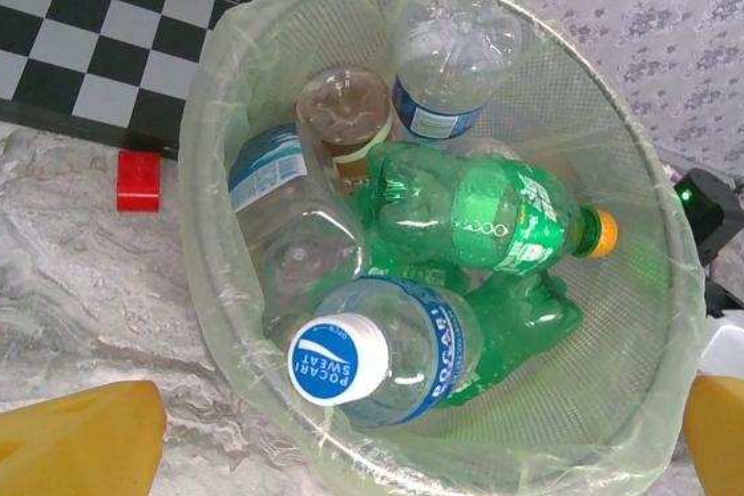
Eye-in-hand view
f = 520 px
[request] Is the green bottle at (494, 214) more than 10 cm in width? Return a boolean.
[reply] false
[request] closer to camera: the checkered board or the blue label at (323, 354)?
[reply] the blue label
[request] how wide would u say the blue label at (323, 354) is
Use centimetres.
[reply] 2.4 cm
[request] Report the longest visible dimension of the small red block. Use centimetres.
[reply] 5.0 cm
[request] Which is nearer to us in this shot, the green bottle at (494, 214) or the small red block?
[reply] the green bottle
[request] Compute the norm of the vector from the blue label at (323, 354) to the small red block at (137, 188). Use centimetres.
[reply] 33.1 cm
